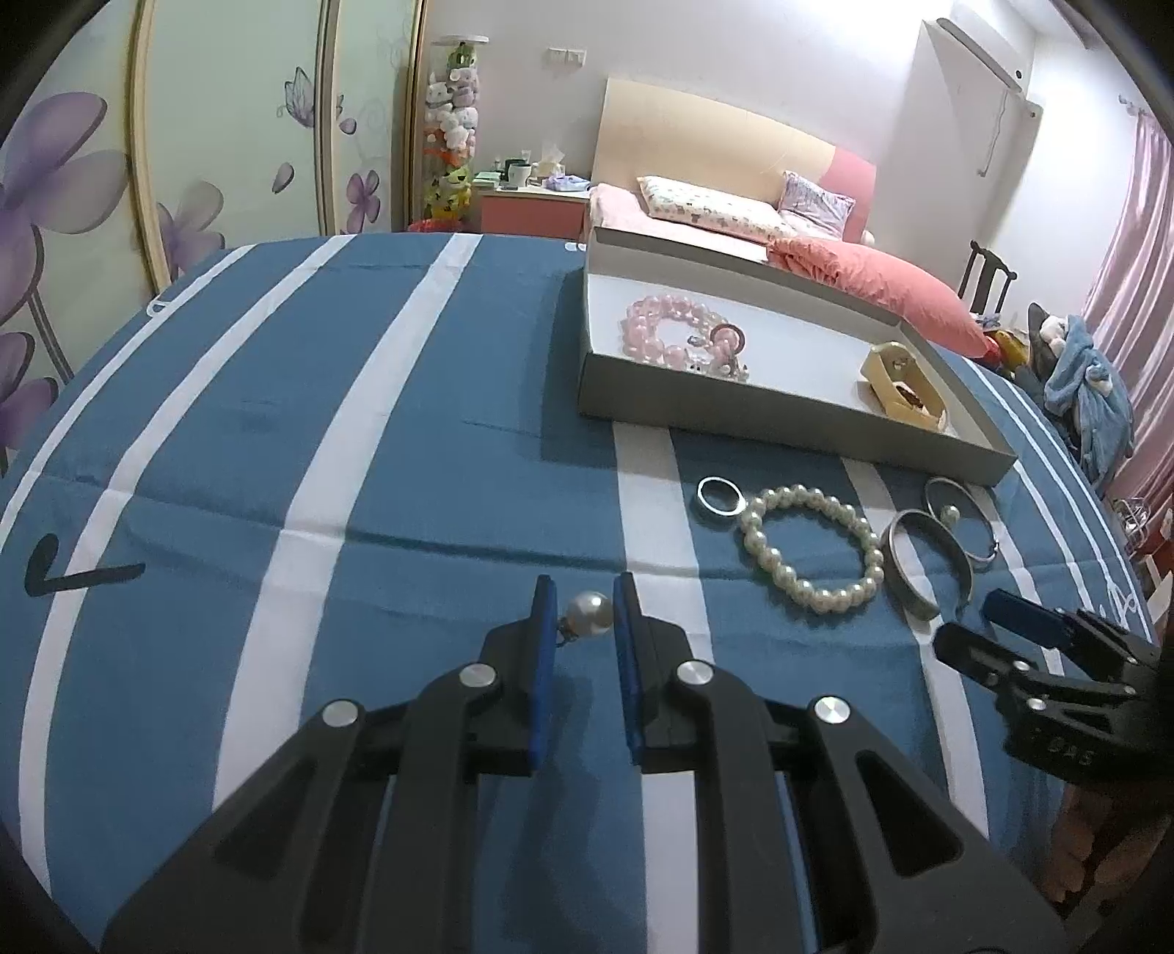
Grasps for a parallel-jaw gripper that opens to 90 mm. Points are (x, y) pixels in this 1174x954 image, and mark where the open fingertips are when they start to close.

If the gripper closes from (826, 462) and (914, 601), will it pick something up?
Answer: No

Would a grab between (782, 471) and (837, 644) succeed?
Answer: Yes

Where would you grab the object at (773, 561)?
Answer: [[779, 475], [816, 637]]

